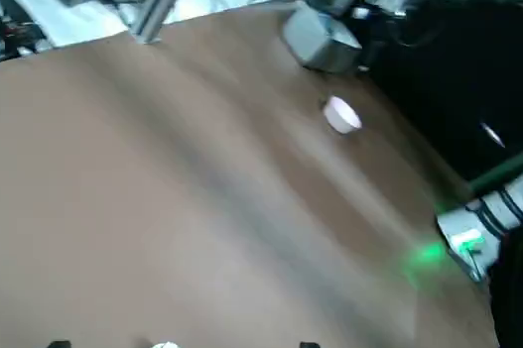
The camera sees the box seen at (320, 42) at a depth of 117.8 centimeters.
